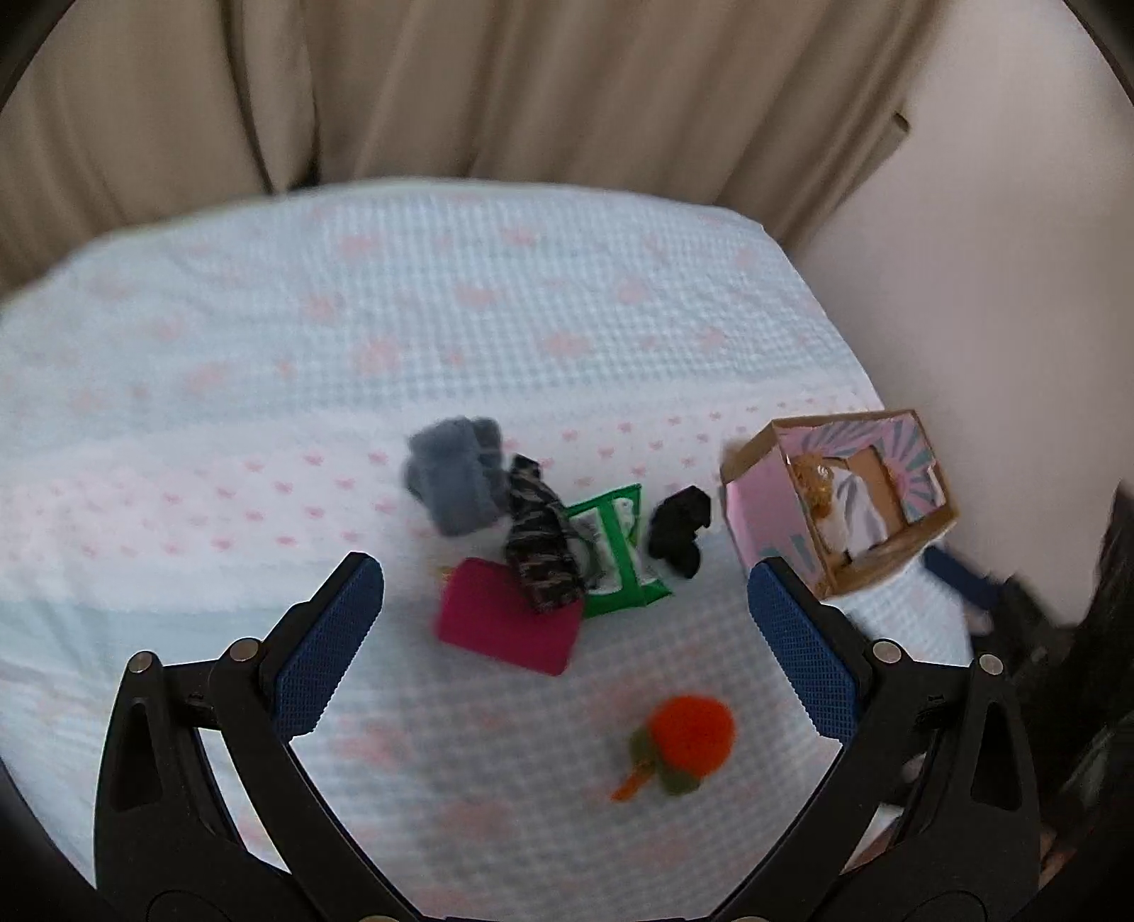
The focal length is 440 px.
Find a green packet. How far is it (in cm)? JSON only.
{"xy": [617, 561], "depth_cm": 33.4}
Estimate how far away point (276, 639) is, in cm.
6.6
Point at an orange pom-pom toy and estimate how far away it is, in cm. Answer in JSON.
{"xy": [685, 738], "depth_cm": 28.0}
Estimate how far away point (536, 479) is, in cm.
33.7
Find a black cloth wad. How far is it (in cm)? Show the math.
Position in the image: (679, 529)
Endpoints: (668, 567), (688, 487)
Size in the image = sqrt((688 - 668)**2 + (567 - 487)**2) = 82 px
Physical size ~ 7.8 cm
Distance from the camera = focal length * physical size / size in the image = 440 * 7.8 / 82 = 41.9 cm
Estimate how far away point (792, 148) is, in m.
0.655
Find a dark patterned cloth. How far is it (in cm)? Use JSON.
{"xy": [543, 554], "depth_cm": 29.6}
